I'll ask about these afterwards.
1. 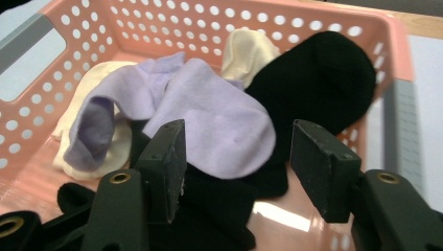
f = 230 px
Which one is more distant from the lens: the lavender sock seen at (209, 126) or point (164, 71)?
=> point (164, 71)
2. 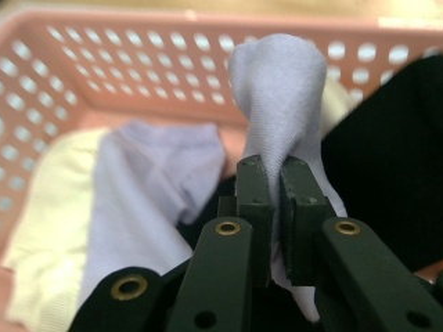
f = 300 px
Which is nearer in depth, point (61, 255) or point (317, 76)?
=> point (317, 76)
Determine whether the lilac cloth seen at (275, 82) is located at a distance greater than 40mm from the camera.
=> Yep.
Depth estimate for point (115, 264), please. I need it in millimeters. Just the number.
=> 177
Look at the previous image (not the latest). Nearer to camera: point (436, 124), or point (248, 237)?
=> point (248, 237)
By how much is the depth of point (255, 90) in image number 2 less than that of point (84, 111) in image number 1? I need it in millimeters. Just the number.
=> 31
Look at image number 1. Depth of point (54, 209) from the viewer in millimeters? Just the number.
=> 189
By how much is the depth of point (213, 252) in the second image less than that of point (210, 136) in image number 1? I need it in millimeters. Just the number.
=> 115
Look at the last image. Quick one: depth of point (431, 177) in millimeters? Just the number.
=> 119
